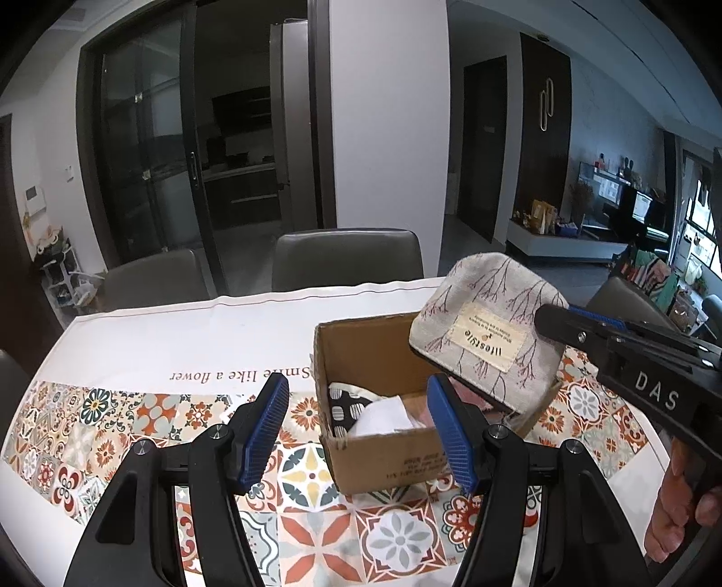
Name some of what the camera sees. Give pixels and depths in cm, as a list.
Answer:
- pouch (489, 337): 15.6 cm
- white cloth (180, 342): 49.5 cm

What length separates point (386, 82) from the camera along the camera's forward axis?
980 mm

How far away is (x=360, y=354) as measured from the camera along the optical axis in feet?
1.088

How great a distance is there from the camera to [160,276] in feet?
2.006

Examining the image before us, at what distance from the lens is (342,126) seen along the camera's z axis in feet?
3.599

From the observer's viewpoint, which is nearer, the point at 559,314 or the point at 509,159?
the point at 559,314

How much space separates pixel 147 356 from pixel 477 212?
3302mm

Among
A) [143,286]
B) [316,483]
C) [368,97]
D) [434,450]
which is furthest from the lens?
[368,97]

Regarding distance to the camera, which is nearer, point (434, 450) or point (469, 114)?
point (434, 450)

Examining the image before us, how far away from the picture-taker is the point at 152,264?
0.602 m

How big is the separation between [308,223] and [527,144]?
2.070m

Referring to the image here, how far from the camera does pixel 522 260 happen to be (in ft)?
7.256

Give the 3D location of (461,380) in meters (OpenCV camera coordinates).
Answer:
(0.064, 0.046, 0.161)

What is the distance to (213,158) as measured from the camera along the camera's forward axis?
2869 mm

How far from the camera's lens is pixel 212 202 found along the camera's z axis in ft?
9.484

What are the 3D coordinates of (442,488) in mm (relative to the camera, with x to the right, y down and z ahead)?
(103, 220, 273)

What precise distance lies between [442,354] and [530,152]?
2682 mm

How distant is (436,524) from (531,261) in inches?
99.52
